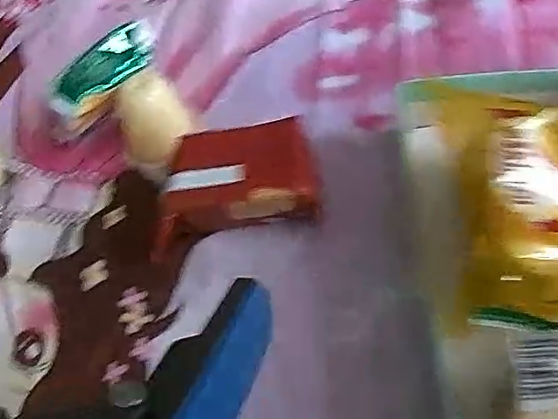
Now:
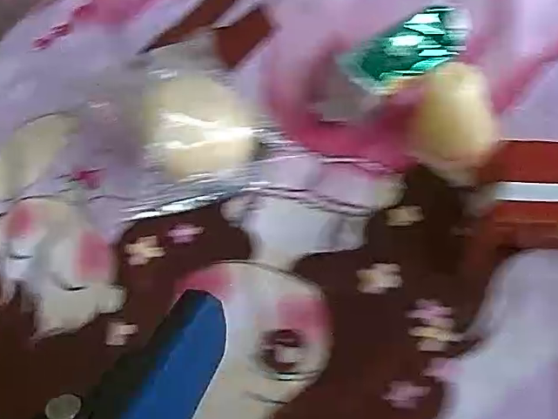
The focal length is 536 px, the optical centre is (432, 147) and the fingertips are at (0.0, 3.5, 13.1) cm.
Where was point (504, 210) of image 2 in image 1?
[171, 199]
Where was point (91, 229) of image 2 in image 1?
out of view
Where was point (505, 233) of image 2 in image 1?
[174, 220]
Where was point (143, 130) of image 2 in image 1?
out of view
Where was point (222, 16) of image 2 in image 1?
out of view
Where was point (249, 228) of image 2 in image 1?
[3, 248]
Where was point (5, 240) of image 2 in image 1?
out of view
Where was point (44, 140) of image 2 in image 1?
out of view
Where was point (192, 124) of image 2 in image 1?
out of view
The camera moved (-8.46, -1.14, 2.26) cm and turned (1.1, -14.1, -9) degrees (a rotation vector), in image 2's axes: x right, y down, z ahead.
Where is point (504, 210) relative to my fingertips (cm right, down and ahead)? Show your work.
Match in image 1: (171, 199)
Lens distortion: too large to triangulate
Depth: about 20.0 cm
Right of the camera = (x - centre x) * depth / focal length = (504 - 432) * 20.0 / 536 = 2.7 cm
Down from the camera = (y - centre y) * depth / focal length = (210 - 147) * 20.0 / 536 = 2.4 cm
From the fingertips = (right, down, depth) - fingertips = (2.7, 2.4, 20.0) - (0.0, 3.5, 13.1) = (2.7, -1.1, 6.9) cm
If I closed now, would that point be between the fingertips? no
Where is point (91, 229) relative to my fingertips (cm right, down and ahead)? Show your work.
Match in image 1: out of view, so can't triangulate
Depth: about 21.7 cm
Right of the camera: about -16.3 cm
Down from the camera: about 3.9 cm
From the fingertips = (right, down, depth) - fingertips = (-16.3, 3.9, 21.7) - (0.0, 3.5, 13.1) = (-16.3, 0.4, 8.6) cm
If I closed now, would that point be between the fingertips? no
